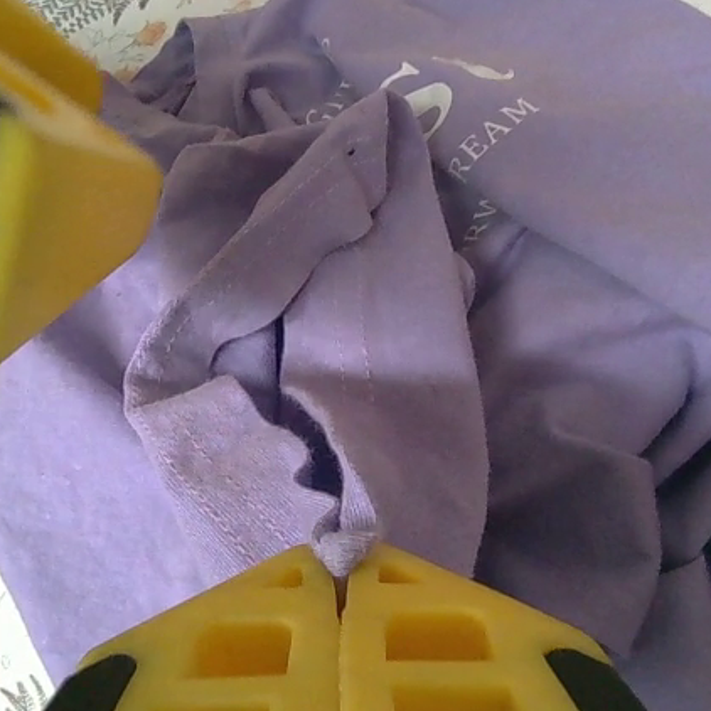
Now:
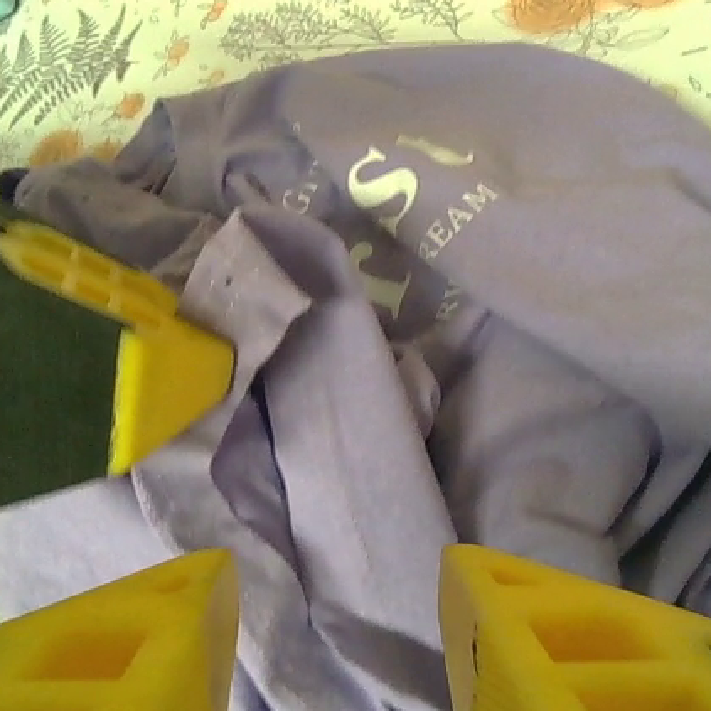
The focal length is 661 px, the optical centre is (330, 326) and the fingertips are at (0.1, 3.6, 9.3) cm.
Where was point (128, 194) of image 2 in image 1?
[144, 110]
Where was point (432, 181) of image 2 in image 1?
[468, 95]
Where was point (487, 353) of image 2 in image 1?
[520, 271]
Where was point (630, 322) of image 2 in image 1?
[680, 235]
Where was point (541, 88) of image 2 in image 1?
[589, 11]
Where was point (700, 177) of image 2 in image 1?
out of view
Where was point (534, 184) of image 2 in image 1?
[578, 102]
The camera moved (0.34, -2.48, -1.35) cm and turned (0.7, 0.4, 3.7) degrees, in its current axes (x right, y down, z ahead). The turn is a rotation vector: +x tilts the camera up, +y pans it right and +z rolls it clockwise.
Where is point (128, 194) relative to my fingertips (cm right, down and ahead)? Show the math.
Match in image 1: (144, 110)
Lens distortion: small
Corrected for the turn = (144, 110) rotated by (-0.7, -0.4, -3.7) degrees = (126, 131)
Parallax in y = 131 - 194 = -63 px
Pixels from centre = 131 - 326 = -195 px
Depth = (focal length * move down - pixels from centre * move ahead) / parallax = (661 * (-2.48) - (-195) * (-1.35)) / (-63) = (-1639.28 - 263.25) / (-63) = -1902.53 / (-63) = 30.2 cm
Right of the camera = (x - centre x) * depth / focal length = (128 - 330) * 30.2 / 661 = -9.2 cm
Down from the camera = (y - centre y) * depth / focal length = (194 - 326) * 30.2 / 661 = -6.0 cm
Offset = (right, down, depth) - fingertips = (-9.2, -6.0, 30.2) - (0.1, 3.6, 9.3) = (-9.3, -9.6, 20.9) cm
Between the fingers? no
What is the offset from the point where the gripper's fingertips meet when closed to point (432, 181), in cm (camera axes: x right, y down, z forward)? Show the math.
Match in image 1: (468, 95)
Lens distortion: small
Corrected for the turn = (468, 95) rotated by (-0.7, -0.4, -3.7) degrees = (448, 96)
Parallax in y = 96 - 181 = -85 px
Pixels from centre = 96 - 326 = -230 px
Depth = (focal length * move down - pixels from centre * move ahead) / parallax = (661 * (-2.48) - (-230) * (-1.35)) / (-85) = (-1639.28 - 310.5) / (-85) = -1949.78 / (-85) = 22.9 cm
Right of the camera = (x - centre x) * depth / focal length = (432 - 330) * 22.9 / 661 = 3.5 cm
Down from the camera = (y - centre y) * depth / focal length = (181 - 326) * 22.9 / 661 = -5.0 cm
Offset = (right, down, depth) - fingertips = (3.5, -5.0, 22.9) - (0.1, 3.6, 9.3) = (3.4, -8.6, 13.6) cm
Between the fingers? no
